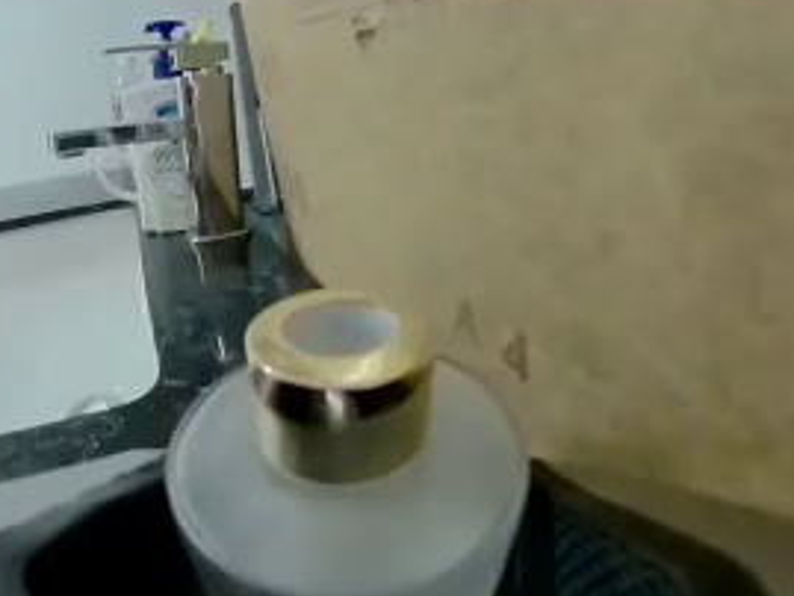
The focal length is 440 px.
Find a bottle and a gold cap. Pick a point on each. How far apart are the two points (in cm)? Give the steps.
Bottle: at (346, 485), depth ≈ 6.7 cm
Gold cap: at (337, 364), depth ≈ 6.5 cm
Difference across the image ≈ 2.1 cm
Depth difference = 6.7 - 6.5 = 0.2 cm
Total distance = √(difference across the image² + depth difference²) = √(2.1² + 0.2²) = 2.1 cm
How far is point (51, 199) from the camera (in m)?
0.60
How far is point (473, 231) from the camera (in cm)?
12.8
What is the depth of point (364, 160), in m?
0.18
